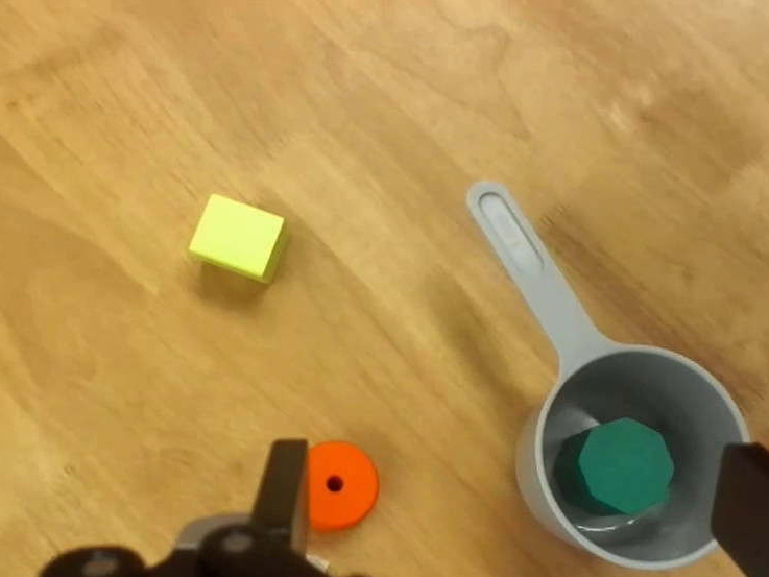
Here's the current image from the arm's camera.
Query: What's the grasp width for the yellow block at <241, 232>? Roughly is fine.
Result: roughly 0.04 meters
Query: Checking: how far is the handle at <579, 344> from my camera right now? Roughly is fine.
Result: roughly 0.30 meters
Query: For the log: distance between the yellow block at <241, 232> and the handle at <579, 344>? Roughly is fine.
Result: roughly 0.15 meters
